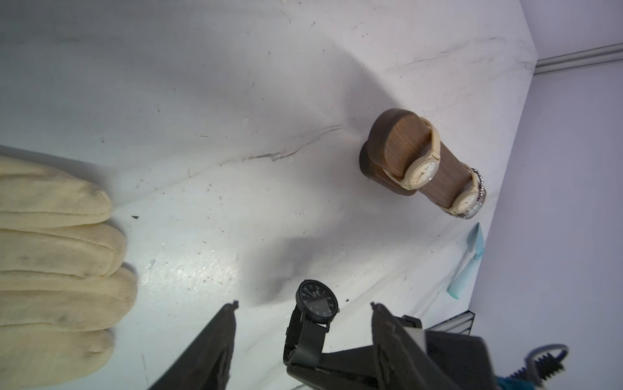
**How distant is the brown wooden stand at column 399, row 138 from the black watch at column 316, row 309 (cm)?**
15.5 cm

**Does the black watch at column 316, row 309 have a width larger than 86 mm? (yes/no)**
No

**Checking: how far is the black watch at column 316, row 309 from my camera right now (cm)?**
19.2 cm

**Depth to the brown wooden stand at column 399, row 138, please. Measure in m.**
0.184 m

